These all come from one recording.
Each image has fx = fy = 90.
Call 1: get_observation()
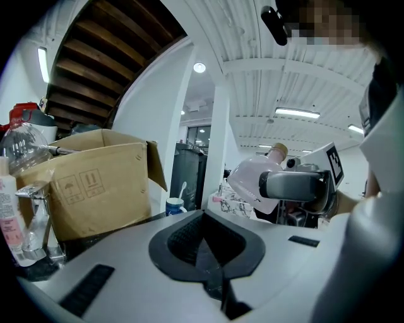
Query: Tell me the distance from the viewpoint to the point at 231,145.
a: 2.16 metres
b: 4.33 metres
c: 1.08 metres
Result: b
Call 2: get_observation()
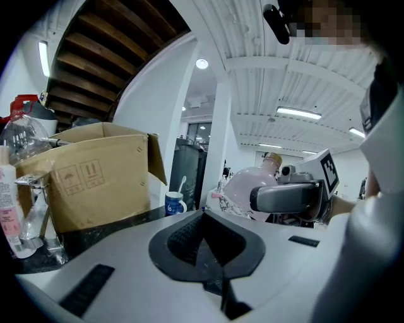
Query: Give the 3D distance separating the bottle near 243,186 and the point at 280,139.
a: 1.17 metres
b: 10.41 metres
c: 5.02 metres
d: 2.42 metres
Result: c
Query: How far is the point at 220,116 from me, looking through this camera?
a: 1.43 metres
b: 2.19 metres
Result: a
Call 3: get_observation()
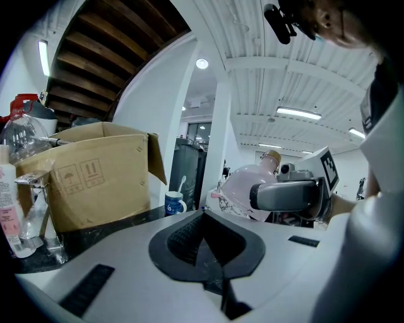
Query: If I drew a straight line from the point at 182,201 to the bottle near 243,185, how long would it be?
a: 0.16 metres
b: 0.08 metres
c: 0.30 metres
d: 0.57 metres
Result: c
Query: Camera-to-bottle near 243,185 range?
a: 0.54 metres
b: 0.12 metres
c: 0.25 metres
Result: b
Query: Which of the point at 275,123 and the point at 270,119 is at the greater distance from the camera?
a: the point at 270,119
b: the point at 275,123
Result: b
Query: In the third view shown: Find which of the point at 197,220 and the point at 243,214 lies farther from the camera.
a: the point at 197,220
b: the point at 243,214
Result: b
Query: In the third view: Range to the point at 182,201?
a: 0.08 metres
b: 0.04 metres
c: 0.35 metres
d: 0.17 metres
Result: c
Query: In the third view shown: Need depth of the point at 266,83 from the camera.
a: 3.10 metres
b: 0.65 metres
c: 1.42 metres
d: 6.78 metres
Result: c
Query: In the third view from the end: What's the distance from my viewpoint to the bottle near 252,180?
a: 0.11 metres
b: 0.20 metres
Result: a
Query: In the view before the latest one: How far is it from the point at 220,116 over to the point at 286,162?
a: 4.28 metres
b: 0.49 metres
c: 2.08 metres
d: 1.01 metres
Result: a
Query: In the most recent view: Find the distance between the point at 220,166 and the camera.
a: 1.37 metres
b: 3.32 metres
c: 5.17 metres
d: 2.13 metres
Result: a
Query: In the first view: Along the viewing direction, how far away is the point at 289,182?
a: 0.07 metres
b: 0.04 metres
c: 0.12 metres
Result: a
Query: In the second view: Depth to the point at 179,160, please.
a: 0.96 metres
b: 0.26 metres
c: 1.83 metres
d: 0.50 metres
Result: a
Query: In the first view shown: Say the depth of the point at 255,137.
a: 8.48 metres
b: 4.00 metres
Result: b
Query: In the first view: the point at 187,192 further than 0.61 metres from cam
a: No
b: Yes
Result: b
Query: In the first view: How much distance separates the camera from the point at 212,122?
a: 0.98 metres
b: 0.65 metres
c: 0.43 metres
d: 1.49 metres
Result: d
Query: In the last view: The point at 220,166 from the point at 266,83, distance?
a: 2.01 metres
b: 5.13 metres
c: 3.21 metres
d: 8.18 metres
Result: a
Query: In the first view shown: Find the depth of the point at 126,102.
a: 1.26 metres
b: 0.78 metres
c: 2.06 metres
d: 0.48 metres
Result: a
